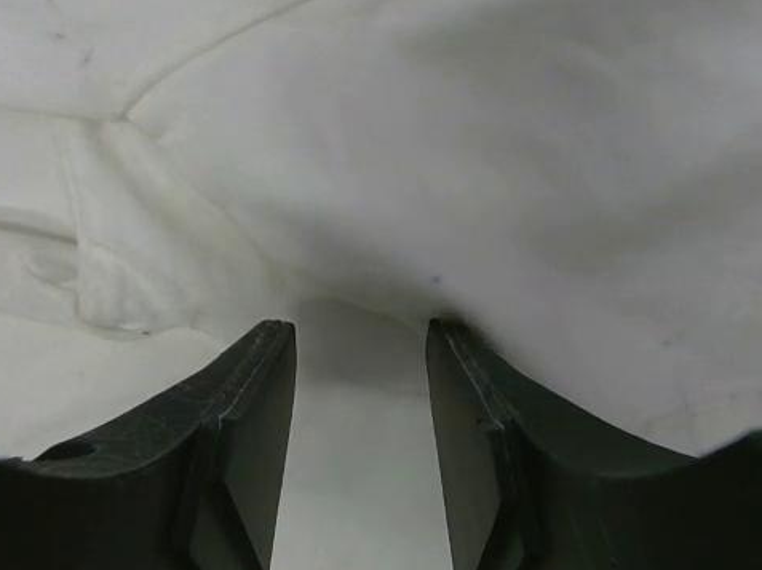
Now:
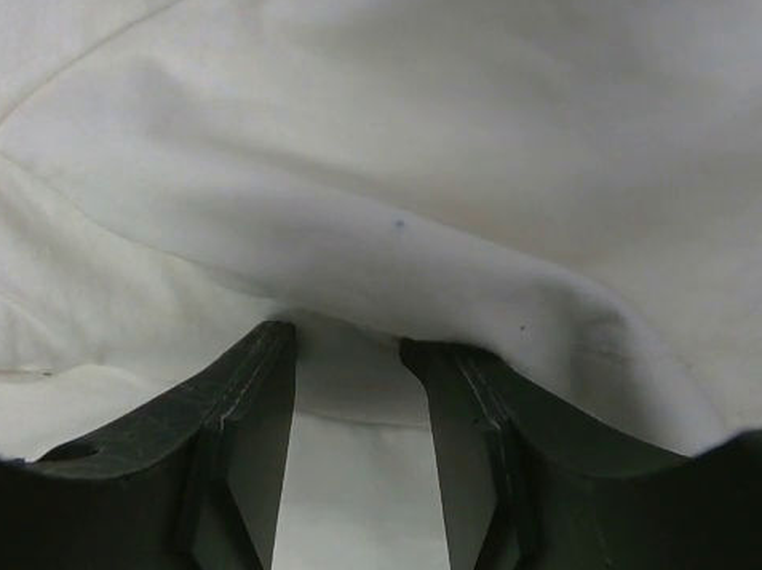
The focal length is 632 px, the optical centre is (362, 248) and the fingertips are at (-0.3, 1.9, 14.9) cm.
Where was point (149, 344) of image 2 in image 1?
[238, 310]
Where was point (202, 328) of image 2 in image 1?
[285, 298]
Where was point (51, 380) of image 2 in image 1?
[147, 340]
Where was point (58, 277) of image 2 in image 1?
[166, 242]
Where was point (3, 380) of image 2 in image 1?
[107, 337]
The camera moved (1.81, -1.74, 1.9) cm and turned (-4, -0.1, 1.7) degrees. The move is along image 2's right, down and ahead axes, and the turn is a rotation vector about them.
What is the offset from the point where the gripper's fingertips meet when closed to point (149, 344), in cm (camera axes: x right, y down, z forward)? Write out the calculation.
Match in image 1: (238, 310)
Lens distortion: small
With the camera's turn undone = (238, 310) rotated by (4, 0.1, -1.7) degrees = (241, 269)
Parallax in x = 241 − 149 = 92 px
Pixels from centre = 241 − 362 = -121 px
Depth = (focal length × move right − pixels from centre × move ahead) / parallax = (632 × 1.81 − (-121) × 1.9) / 92 = (1143.92 − (-229.9)) / 92 = 1373.82 / 92 = 14.9 cm
Right of the camera = (x − centre x) × depth / focal length = (149 − 362) × 14.9 / 632 = -5.0 cm
Down from the camera = (y − centre y) × depth / focal length = (344 − 248) × 14.9 / 632 = 2.3 cm
From the fingertips = (right, down, depth) − fingertips = (-5.0, 2.3, 14.9) − (-0.3, 1.9, 14.9) = (-4.7, 0.4, 0.0) cm
Is that point where the fingertips would close? maybe
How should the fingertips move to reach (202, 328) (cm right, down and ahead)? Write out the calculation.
Match in image 1: (285, 298)
Lens distortion: small
With the camera's turn undone = (285, 298) rotated by (4, 0.1, -1.7) degrees = (287, 256)
Parallax in x = 287 − 202 = 85 px
Pixels from centre = 287 − 362 = -75 px
Depth = (focal length × move right − pixels from centre × move ahead) / parallax = (632 × 1.81 − (-75) × 1.9) / 85 = (1143.92 − (-142.5)) / 85 = 1286.42 / 85 = 15.1 cm
Right of the camera = (x − centre x) × depth / focal length = (202 − 362) × 15.1 / 632 = -3.8 cm
Down from the camera = (y − centre y) × depth / focal length = (328 − 248) × 15.1 / 632 = 1.9 cm
From the fingertips = (right, down, depth) − fingertips = (-3.8, 1.9, 15.1) − (-0.3, 1.9, 14.9) = (-3.5, 0.0, 0.2) cm
Is that point where the fingertips would close? maybe
